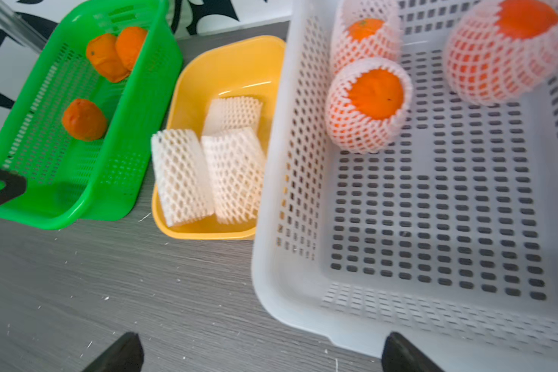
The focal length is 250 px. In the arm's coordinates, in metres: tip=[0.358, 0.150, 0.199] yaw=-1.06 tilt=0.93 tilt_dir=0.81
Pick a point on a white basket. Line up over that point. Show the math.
White basket: at (309, 316)
Where the gripper would land: (312, 333)
Gap right in the picture ≈ -0.001 m
Gap up in the picture ≈ 0.010 m
Picture right, in the arm's axes = (cos(yaw), sin(yaw)) = (cos(-1.06), sin(-1.06)) = (0.489, -0.872)
Picture up, in the arm's axes = (-sin(yaw), cos(yaw)) = (0.872, 0.489)
Move = gap right × picture right + gap up × picture up = -0.001 × (0.489, -0.872) + 0.010 × (0.872, 0.489) = (0.008, 0.006) m
Goal = tip + move = (0.358, 0.150) + (0.008, 0.006) = (0.366, 0.156) m
Length of the move = √(0.008² + 0.006²) = 0.010 m
Lined up already (within 0.02 m)? 0.010 < 0.02, so yes
